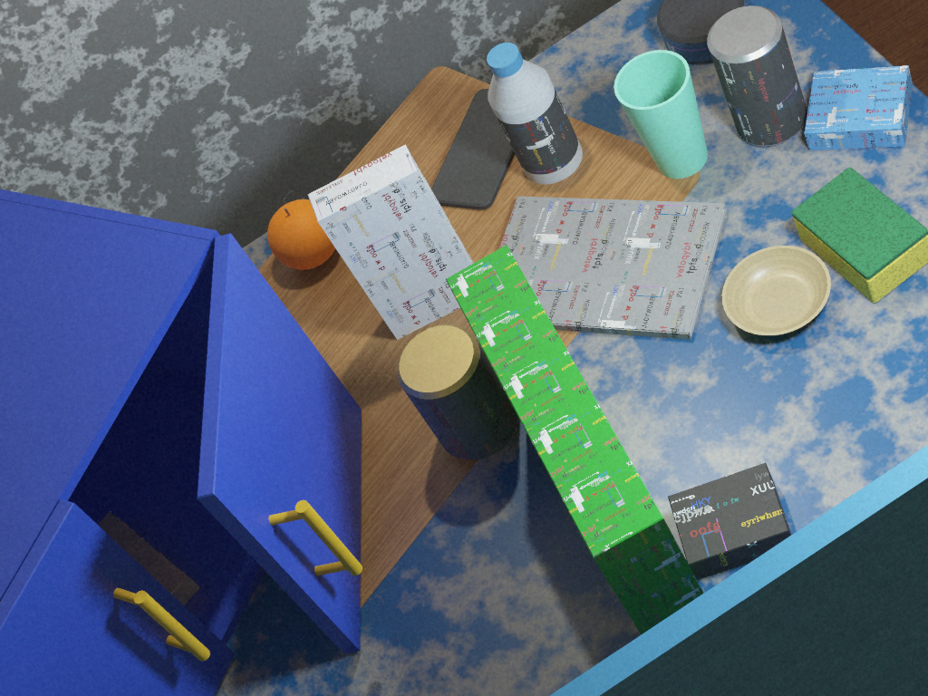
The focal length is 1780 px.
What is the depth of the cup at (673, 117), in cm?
166.8
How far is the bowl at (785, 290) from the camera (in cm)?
151.4
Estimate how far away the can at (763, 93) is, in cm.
165.4
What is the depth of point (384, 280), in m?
1.58
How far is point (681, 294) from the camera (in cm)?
155.0
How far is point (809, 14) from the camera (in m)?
1.69
